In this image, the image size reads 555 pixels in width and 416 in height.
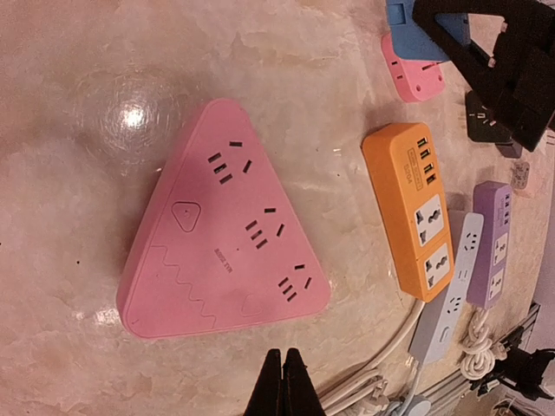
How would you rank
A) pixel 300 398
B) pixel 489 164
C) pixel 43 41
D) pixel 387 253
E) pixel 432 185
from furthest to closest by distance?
pixel 489 164, pixel 387 253, pixel 432 185, pixel 43 41, pixel 300 398

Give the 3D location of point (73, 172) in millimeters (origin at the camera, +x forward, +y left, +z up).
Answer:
(153, 122, 21)

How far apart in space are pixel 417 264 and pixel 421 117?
133 mm

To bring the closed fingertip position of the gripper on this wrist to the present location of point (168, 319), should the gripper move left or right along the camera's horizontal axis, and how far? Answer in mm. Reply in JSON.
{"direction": "left", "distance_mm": 58}

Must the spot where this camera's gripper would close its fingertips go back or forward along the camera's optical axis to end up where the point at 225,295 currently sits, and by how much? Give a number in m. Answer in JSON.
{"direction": "forward", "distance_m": 0.068}

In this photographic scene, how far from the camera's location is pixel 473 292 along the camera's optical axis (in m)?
0.326

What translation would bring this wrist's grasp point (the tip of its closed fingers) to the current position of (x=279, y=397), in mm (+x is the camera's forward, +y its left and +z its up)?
(-26, 1, 2)

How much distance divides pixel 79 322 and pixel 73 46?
0.177m

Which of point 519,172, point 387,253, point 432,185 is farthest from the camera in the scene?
point 519,172

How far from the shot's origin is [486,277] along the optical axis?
305mm

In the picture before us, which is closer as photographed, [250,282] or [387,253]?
[250,282]

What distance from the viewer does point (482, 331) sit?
1.081ft

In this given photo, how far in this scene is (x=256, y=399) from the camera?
65mm

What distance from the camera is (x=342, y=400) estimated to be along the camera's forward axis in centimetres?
24.7

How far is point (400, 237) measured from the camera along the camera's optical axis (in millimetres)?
238

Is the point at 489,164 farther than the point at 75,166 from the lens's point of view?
Yes

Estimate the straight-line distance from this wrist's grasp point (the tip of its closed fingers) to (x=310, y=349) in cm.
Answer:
16.7

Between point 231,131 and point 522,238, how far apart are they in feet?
1.658

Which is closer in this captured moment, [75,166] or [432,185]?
[75,166]

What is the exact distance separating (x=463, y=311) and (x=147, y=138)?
16.21 inches

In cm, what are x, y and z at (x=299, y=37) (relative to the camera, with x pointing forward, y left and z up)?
(19.5, -1.5, 12.2)

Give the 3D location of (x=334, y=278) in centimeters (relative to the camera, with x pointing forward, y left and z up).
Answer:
(24.0, -4.5, -5.6)

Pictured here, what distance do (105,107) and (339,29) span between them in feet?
0.578

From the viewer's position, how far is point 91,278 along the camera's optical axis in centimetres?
16.6

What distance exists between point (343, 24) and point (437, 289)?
244 millimetres

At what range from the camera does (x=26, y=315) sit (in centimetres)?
14.9

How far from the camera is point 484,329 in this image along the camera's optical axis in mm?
329
